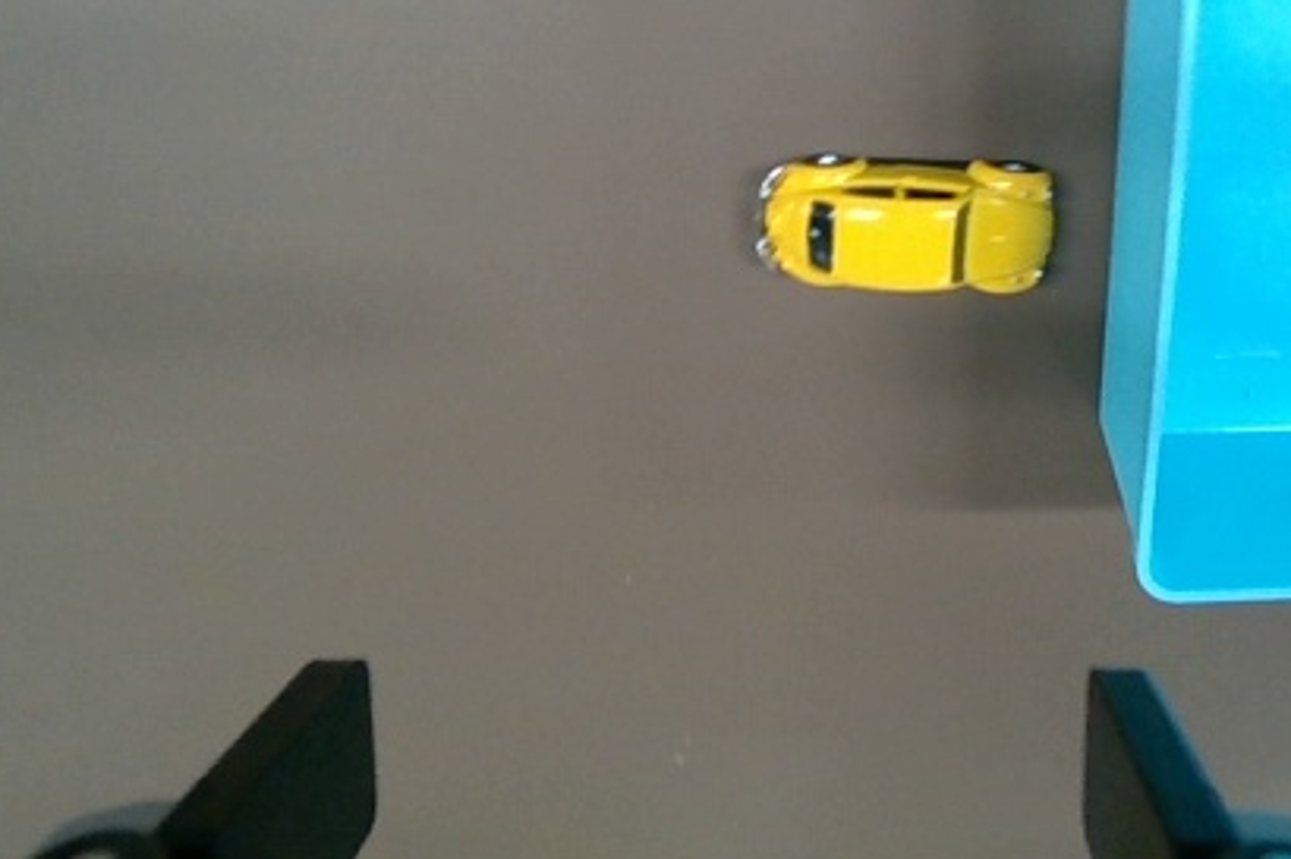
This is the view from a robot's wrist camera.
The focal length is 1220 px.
width (the car) (cm) ... 4.7
the car actual length (cm) ... 10.8
viewer distance to the car (cm) ... 43.5
